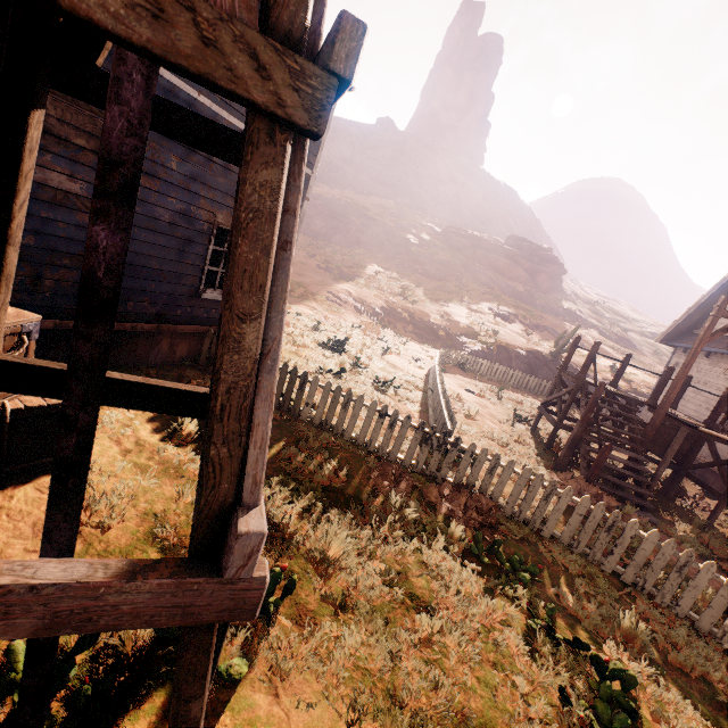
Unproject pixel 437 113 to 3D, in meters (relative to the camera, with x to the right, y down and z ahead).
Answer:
(15.70, -53.66, 77.88)

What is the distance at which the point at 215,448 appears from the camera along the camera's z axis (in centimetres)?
109

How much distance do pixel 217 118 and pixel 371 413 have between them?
6.05 m

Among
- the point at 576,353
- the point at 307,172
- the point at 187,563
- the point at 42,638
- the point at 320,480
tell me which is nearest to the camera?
the point at 187,563

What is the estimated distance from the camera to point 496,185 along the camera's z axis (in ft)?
241

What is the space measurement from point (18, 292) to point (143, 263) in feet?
5.85

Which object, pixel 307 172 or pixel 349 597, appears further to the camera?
pixel 307 172

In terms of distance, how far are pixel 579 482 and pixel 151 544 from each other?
819 centimetres

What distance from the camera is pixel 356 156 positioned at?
63.8 meters

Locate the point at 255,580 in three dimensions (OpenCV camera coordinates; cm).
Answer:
(-35, 69, 116)

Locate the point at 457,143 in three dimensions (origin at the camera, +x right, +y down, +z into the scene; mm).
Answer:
(19578, -45918, 75938)

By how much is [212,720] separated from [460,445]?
5190 millimetres

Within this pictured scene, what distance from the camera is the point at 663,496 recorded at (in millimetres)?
10688

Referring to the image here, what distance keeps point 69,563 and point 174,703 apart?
0.69 metres

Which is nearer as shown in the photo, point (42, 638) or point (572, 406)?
point (42, 638)

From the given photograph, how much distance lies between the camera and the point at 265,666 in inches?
124

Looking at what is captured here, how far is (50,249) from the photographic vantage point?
5.24m

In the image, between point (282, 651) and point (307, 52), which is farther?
point (282, 651)

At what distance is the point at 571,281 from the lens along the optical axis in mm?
73438

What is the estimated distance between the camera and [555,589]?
517 centimetres

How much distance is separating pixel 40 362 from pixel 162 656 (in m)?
2.34

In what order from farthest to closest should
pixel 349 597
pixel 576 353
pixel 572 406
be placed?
1. pixel 576 353
2. pixel 572 406
3. pixel 349 597

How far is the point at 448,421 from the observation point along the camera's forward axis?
313 inches
